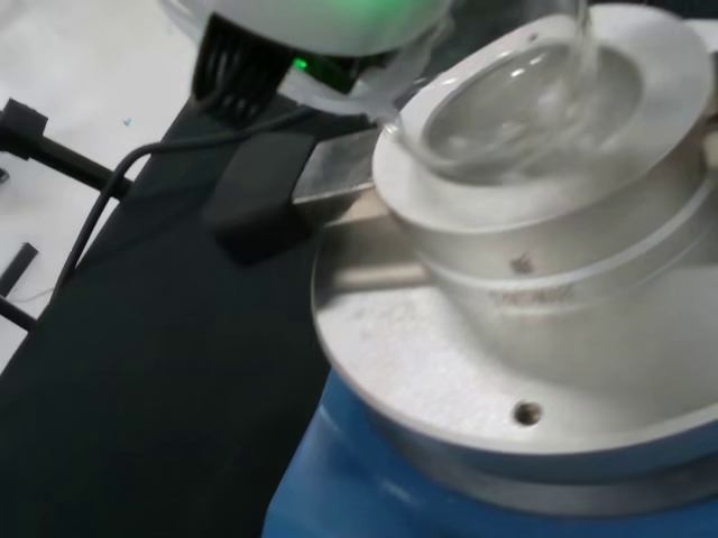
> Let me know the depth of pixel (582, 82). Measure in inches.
About 6.3 in
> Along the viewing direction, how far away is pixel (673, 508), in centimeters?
About 14.2 cm
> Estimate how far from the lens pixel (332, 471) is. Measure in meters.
About 0.192 m
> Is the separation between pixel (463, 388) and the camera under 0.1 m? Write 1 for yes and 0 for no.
0
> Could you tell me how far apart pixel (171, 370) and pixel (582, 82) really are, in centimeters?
About 26.2 cm
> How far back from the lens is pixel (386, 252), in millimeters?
About 187 mm
